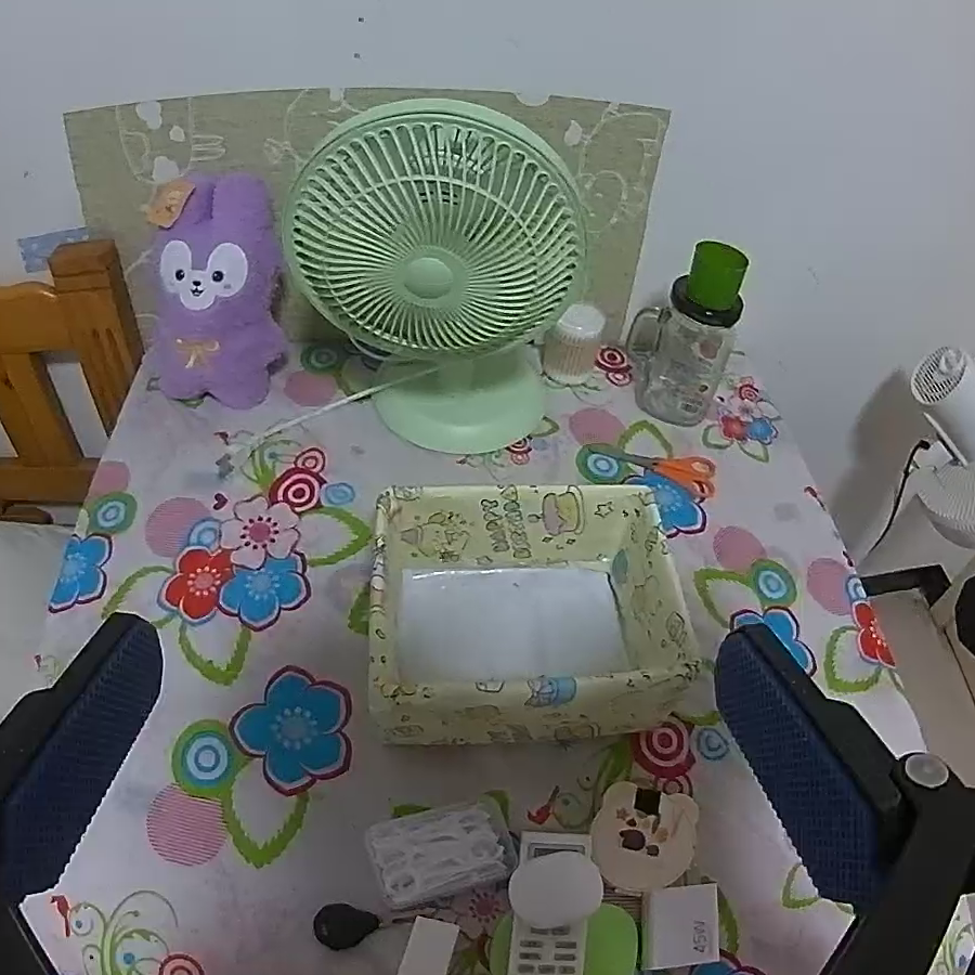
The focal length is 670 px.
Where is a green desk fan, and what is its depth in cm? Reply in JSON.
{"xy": [436, 220], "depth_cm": 40.9}
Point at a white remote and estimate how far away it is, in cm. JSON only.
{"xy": [544, 973], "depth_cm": 27.9}
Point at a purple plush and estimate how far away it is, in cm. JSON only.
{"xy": [219, 264], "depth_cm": 57.8}
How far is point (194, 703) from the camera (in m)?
0.42
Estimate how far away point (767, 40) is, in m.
0.51
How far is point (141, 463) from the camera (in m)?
0.59
